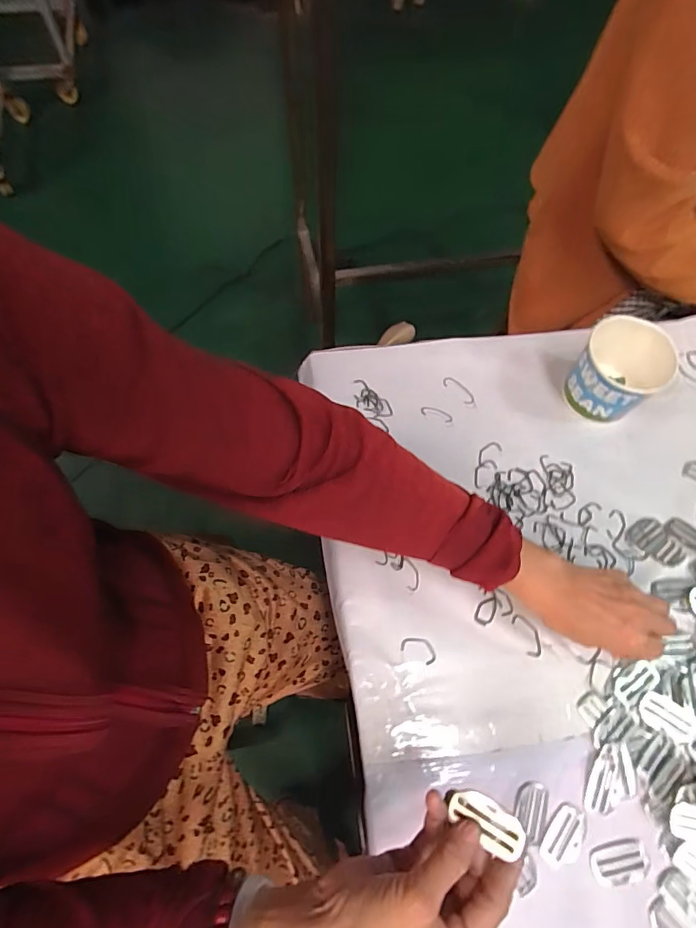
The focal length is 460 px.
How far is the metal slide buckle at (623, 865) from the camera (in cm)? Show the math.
Opposite edges: (589, 862), (649, 862)
Real size ≈ 5.0 cm
Size in pixels = 649 - 589 = 60 px
Distance from the camera = focal length * real size / size in pixels = 460 * 5.0 / 60 = 38.3 cm
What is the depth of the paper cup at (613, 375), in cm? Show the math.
Opposite edges: (650, 322), (596, 422)
Real size ≈ 12.7 cm
Size in pixels = sqrt((650 - 596)^2 + (422 - 322)^2) = 114 px
Distance from the camera = focal length * real size / size in pixels = 460 * 12.7 / 114 = 51.2 cm
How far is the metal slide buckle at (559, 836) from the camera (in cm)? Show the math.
Opposite edges: (576, 808), (552, 868)
Real size ≈ 5.5 cm
Size in pixels = sqrt((576 - 552)^2 + (868 - 808)^2) = 65 px
Distance from the camera = focal length * real size / size in pixels = 460 * 5.5 / 65 = 38.9 cm
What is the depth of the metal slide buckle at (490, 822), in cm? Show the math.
Opposite edges: (447, 792), (522, 856)
Real size ≈ 6.1 cm
Size in pixels = sqrt((522 - 447)^2 + (856 - 792)^2) = 99 px
Distance from the camera = focal length * real size / size in pixels = 460 * 6.1 / 99 = 28.3 cm
